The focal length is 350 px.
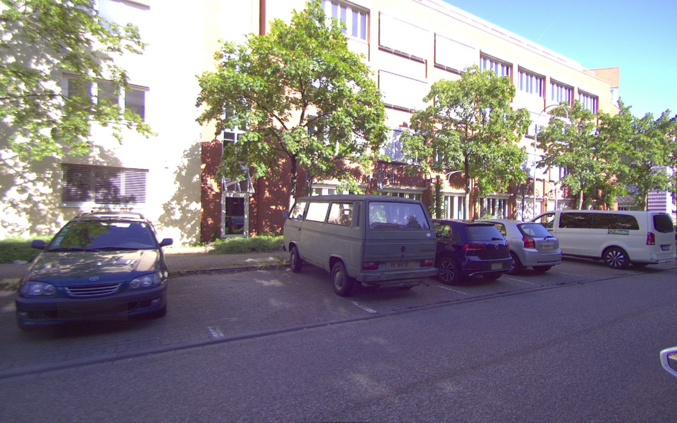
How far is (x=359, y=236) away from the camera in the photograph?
19.8 ft

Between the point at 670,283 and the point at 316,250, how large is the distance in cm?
857

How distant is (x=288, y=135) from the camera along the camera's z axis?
1135 cm

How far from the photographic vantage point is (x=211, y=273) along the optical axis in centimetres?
812

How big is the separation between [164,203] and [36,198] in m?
4.28

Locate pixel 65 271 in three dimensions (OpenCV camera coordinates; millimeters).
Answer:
(-3414, 684, 4307)

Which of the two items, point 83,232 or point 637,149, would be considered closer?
point 83,232

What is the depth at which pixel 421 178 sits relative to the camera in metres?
23.1

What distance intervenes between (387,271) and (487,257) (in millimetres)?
2854

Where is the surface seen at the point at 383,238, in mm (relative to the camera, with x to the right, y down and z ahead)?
(763, 427, 6225)

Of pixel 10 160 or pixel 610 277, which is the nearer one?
pixel 610 277

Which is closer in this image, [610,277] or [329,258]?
[329,258]

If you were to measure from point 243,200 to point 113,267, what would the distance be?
13.5 meters

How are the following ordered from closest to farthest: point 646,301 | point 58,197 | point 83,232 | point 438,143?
point 83,232, point 646,301, point 58,197, point 438,143

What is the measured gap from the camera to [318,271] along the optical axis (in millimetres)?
8752

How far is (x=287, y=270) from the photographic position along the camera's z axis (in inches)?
340

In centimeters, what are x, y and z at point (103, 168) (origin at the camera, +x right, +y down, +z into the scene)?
(-969, -178, 1417)

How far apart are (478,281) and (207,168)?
13.5 m

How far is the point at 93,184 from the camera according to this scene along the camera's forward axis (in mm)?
14102

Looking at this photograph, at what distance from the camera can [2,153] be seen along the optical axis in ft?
41.0

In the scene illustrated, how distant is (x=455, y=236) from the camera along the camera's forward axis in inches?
311

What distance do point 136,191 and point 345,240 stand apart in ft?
40.6

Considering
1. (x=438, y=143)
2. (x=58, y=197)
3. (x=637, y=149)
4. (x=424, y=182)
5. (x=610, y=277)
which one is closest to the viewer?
(x=610, y=277)
